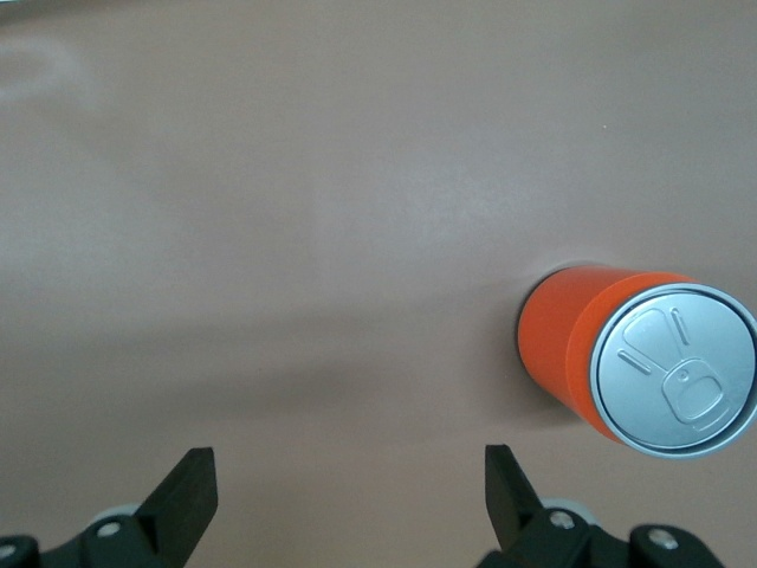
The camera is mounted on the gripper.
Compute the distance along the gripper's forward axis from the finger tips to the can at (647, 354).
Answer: 24.6 cm
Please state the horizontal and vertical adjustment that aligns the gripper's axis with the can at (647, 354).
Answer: 25.6 cm right, 3.2 cm down
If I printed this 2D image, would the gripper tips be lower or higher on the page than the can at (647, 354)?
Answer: lower
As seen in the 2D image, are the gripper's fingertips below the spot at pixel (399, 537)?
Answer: no
